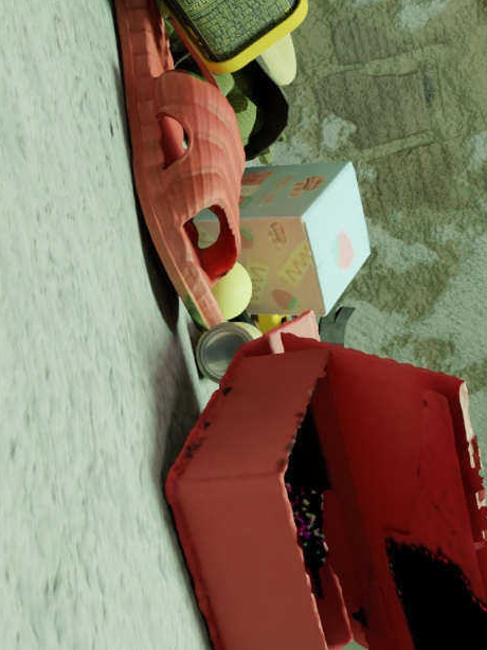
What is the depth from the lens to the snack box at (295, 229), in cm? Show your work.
Opposite edges: (299, 163), (299, 314)
Physical span across the view ≈ 10.7 cm
Apparent span = 314 - 163 = 151 px
Focal length ≈ 970 px
Distance from the camera = focal length · physical span / apparent span = 970 · 10.7 / 151 = 68.7 cm
